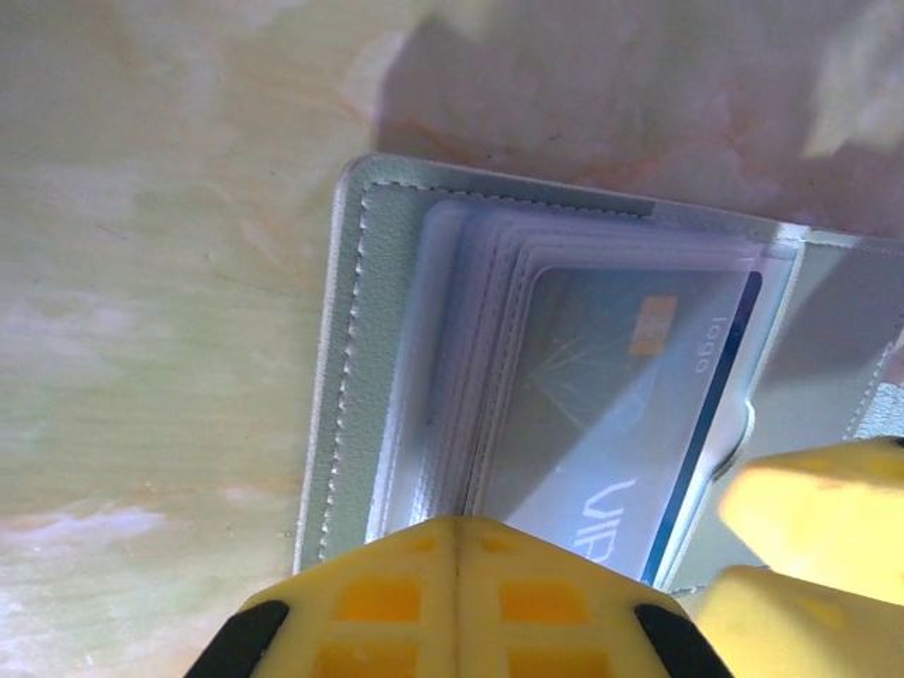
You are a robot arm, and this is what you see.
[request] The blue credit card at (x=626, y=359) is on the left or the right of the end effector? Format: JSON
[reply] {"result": "right"}
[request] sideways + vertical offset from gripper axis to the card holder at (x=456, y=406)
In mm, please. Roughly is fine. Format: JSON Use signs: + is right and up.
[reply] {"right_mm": 0, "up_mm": 22}
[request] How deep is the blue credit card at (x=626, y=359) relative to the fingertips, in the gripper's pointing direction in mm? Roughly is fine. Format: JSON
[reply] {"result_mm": 13}
